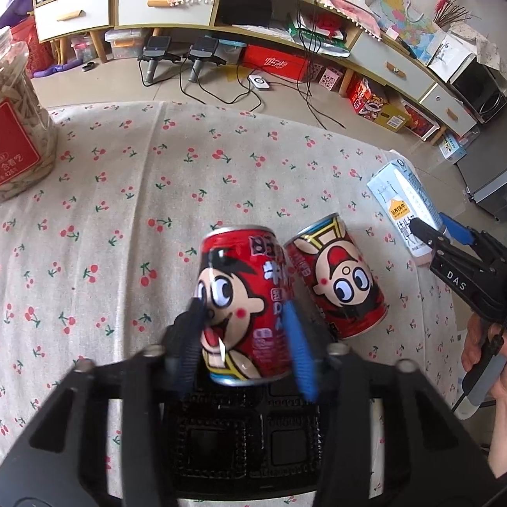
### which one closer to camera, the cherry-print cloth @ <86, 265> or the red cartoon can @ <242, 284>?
The closer one is the red cartoon can.

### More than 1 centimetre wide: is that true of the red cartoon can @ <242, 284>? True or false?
True.

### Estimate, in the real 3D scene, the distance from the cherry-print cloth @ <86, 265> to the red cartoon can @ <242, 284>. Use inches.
Estimated: 5 inches.

